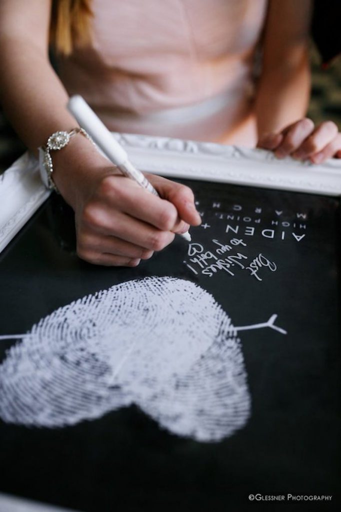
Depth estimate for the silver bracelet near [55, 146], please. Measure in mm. 473 millimetres
